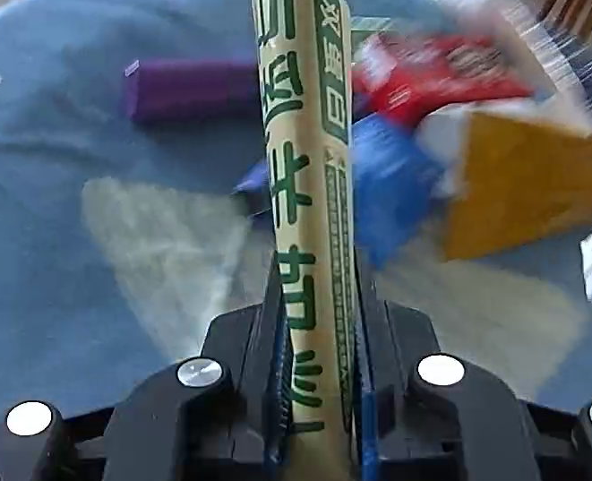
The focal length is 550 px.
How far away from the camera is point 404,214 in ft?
0.73

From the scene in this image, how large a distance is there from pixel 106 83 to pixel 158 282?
10.5 centimetres

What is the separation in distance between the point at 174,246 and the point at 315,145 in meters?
0.13

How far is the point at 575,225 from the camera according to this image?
262 mm

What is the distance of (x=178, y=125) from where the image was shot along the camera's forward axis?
238mm

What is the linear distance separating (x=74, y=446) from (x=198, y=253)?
0.13 meters

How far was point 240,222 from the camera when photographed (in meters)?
0.22

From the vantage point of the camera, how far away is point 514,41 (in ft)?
0.95

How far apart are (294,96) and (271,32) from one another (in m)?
0.01

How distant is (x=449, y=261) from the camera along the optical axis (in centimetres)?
23.4

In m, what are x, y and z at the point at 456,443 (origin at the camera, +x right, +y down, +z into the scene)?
(0.020, 0.026, 0.065)

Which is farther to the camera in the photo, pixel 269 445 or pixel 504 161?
pixel 504 161

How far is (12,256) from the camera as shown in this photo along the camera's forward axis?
179 mm

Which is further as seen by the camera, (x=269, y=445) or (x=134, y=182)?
(x=134, y=182)

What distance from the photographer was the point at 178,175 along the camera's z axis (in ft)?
0.73

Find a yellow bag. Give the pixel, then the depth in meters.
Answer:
[312,161], 0.081 meters

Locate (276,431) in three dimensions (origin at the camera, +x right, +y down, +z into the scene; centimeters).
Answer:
(-0.3, 2.7, 7.6)

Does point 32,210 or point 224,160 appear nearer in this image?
point 32,210
